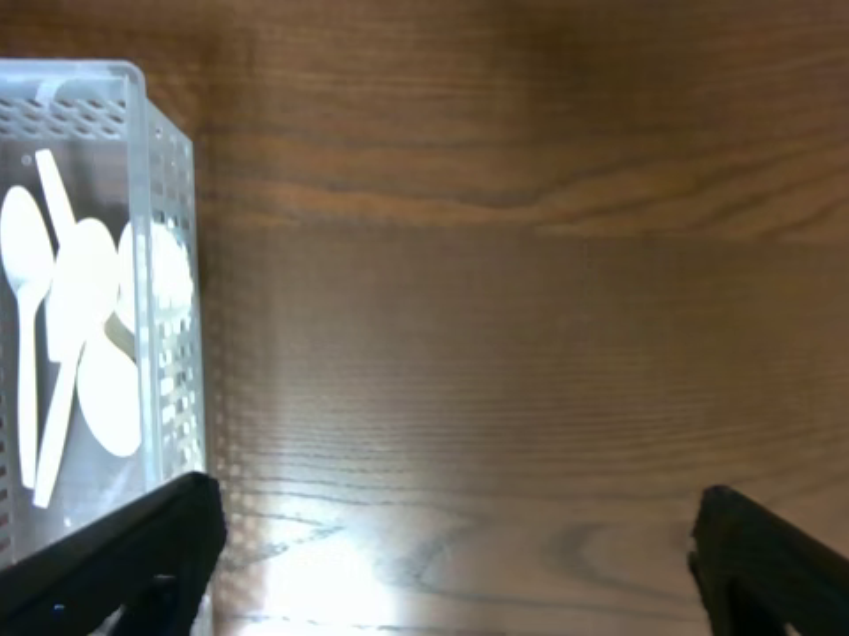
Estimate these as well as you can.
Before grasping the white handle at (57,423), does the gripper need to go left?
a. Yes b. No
a
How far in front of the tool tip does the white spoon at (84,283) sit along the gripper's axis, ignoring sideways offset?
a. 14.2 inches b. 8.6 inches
b
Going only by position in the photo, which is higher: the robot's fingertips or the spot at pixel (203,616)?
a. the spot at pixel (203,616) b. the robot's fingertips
b
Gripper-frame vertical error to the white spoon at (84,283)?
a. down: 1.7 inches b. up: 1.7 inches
a
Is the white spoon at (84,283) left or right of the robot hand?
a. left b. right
a
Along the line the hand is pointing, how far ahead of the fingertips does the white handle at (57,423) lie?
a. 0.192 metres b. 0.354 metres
a
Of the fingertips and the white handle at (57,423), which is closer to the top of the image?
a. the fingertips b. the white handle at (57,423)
b
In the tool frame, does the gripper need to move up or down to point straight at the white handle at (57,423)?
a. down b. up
a
